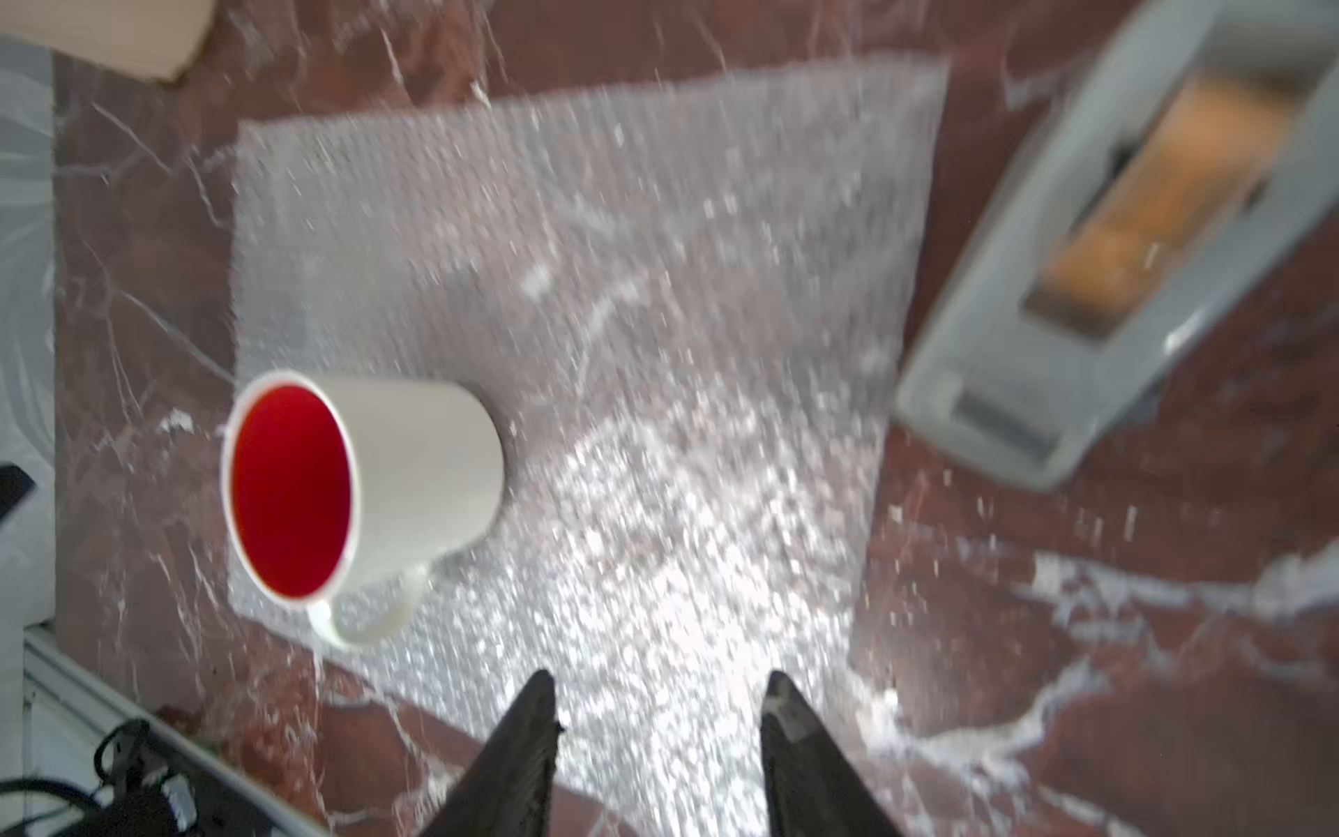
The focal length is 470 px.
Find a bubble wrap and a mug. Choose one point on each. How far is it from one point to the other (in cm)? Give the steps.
Bubble wrap: at (630, 257), depth ≈ 21.3 cm
Mug: at (360, 475), depth ≈ 16.4 cm
Gap across the image ≈ 12.6 cm
Depth gap = 21.3 - 16.4 = 4.9 cm
Distance = sqrt(gap across the image^2 + depth gap^2) = sqrt(12.6^2 + 4.9^2) = 13.5 cm
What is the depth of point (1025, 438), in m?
0.137
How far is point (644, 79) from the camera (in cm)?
20.8
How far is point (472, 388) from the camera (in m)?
0.251
